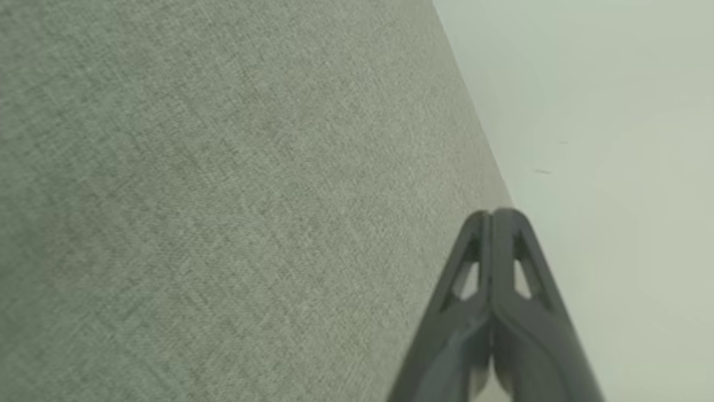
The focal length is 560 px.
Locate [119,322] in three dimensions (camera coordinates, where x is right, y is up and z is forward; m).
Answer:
(-0.062, -0.033, 0.165)

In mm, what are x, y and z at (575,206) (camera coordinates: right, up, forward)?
(260, -6, 631)

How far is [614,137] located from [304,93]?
44.3 cm

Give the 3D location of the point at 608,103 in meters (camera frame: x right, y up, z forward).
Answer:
(0.269, 0.106, 0.560)

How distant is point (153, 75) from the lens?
189mm

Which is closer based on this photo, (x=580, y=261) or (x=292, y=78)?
(x=292, y=78)

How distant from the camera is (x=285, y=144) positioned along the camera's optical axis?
23.5cm

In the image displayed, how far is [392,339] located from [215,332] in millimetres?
103

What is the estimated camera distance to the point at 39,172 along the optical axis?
0.513ft

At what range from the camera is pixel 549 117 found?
1.931ft

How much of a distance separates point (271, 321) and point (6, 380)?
0.082 metres

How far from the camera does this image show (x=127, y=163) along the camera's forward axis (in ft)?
0.577

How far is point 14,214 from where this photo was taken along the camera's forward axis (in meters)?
0.150

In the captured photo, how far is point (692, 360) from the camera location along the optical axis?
2.276 ft

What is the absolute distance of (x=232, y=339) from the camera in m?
0.192

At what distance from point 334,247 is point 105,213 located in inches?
3.92

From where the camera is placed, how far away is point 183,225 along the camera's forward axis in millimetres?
187

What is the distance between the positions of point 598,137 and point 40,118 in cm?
54.8

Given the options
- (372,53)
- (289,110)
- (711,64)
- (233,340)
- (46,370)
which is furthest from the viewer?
(711,64)

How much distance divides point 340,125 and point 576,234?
47.3 centimetres

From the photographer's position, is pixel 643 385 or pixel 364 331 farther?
pixel 643 385

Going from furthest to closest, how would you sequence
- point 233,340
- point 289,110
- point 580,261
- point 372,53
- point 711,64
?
point 580,261 > point 711,64 > point 372,53 > point 289,110 > point 233,340

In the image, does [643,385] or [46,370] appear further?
[643,385]
